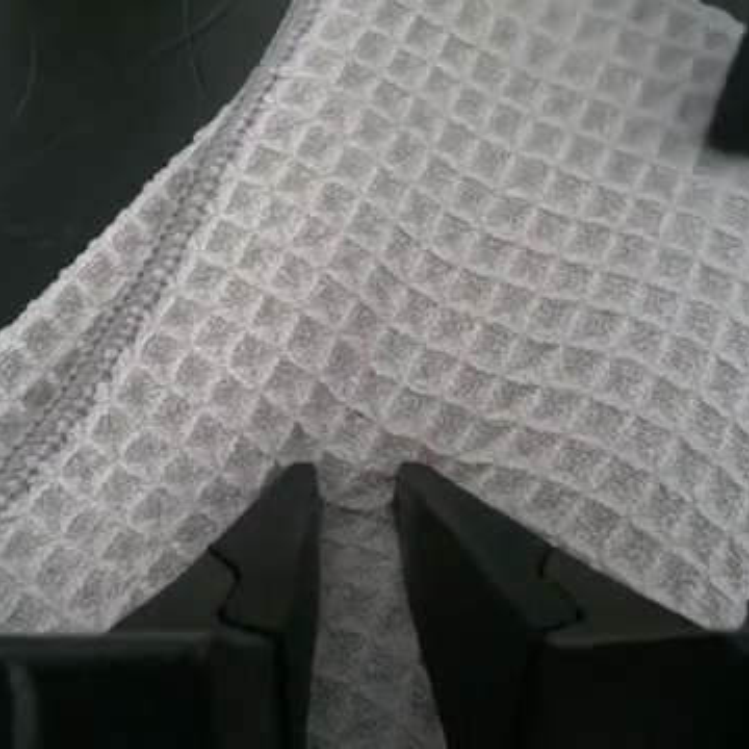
**Question:** How far must the end effector move forward until its tips are level with the pale grey-white towel at pixel (462, 313)? (Unit: centimeters)
**Answer:** 2.2 cm

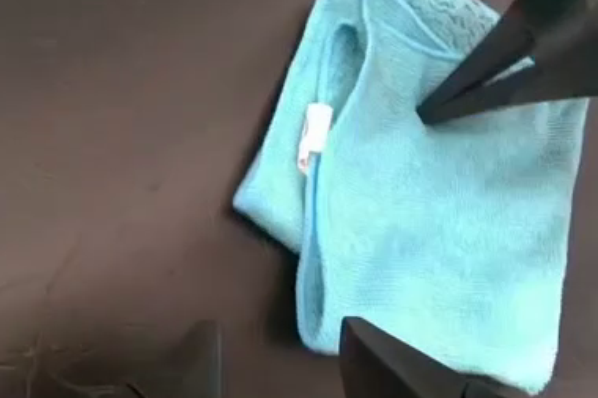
**Question:** How far must the end effector move forward until its tips are level with the towel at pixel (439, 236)? (Unit: centimeters)
**Answer:** 10.8 cm

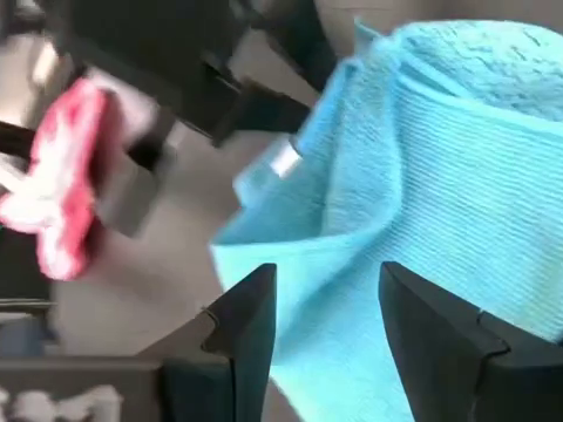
**Question:** How far must the end effector move forward until its tips are level with the teal towel at pixel (476, 176)? (Unit: centimeters)
**Answer:** 4.9 cm

